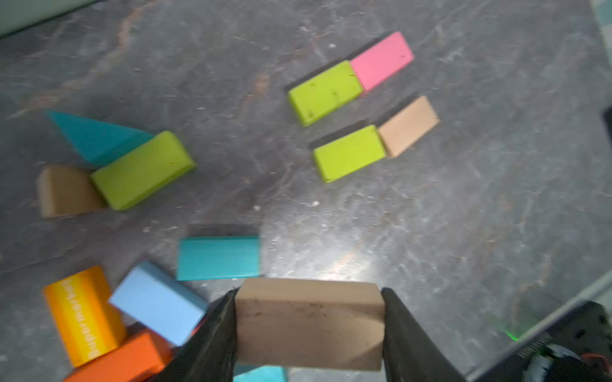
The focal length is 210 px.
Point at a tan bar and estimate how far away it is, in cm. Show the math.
Location: (409, 126)
Opposite edges: (397, 113), (417, 140)
Apparent span = √((417 − 397)² + (140 − 113)²) = 34 px
Actual span ≈ 3.0 cm
Distance from the camera = focal length × actual span / apparent span = 210 × 3.0 / 34 = 18.5 cm
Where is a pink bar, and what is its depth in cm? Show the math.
Location: (381, 61)
Opposite edges: (372, 46), (391, 75)
Apparent span = √((391 − 372)² + (75 − 46)²) = 35 px
Actual span ≈ 3.1 cm
Distance from the camera = focal length × actual span / apparent span = 210 × 3.1 / 35 = 18.6 cm
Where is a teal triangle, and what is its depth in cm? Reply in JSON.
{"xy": [96, 138], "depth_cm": 14.2}
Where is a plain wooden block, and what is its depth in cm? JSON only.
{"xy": [309, 325], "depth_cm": 8.1}
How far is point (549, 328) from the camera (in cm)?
23.4
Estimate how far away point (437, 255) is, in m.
0.217
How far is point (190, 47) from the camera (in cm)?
18.1
